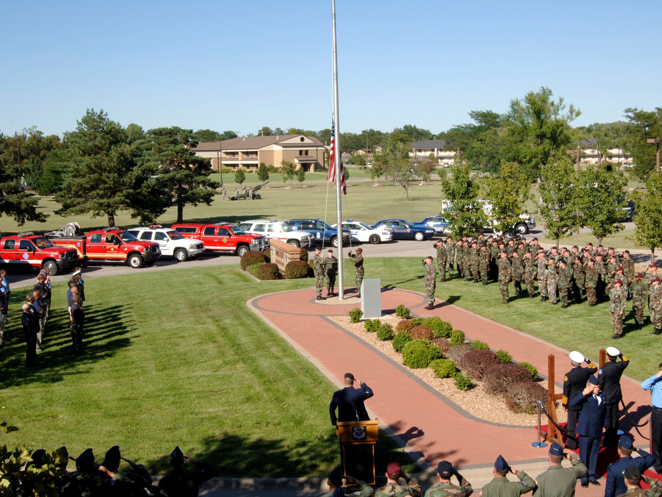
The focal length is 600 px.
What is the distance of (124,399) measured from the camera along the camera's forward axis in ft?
40.0

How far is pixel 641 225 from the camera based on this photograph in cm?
2288

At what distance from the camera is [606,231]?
25.3 m

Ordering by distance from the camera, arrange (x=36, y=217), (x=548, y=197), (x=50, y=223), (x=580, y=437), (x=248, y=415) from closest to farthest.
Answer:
(x=580, y=437)
(x=248, y=415)
(x=548, y=197)
(x=36, y=217)
(x=50, y=223)

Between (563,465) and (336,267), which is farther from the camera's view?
(336,267)

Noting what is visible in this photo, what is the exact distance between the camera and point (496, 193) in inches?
1050

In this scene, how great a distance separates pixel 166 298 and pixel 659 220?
732 inches

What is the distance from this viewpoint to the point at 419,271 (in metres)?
26.5

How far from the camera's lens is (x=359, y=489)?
7323mm

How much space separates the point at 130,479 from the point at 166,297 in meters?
16.2

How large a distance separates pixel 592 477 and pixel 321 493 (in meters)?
3.98

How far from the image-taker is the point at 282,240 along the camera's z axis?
3417 centimetres

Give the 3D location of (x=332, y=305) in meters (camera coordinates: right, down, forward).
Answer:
(0.05, 1.91, 20.02)

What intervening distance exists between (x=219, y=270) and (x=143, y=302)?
6954 mm

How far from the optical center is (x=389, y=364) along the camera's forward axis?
1410cm

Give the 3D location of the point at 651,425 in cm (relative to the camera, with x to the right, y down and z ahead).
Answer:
(499, 276, 933)

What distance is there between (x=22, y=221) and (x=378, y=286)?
35.3 meters

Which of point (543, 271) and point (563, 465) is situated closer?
point (563, 465)

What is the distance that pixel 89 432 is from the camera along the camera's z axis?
10576mm

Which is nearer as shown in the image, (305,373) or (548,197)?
(305,373)

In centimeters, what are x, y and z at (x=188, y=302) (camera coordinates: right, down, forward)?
(-511, 192, 2152)

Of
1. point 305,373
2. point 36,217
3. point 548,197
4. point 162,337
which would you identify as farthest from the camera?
point 36,217

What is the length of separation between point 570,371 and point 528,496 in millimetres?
2377
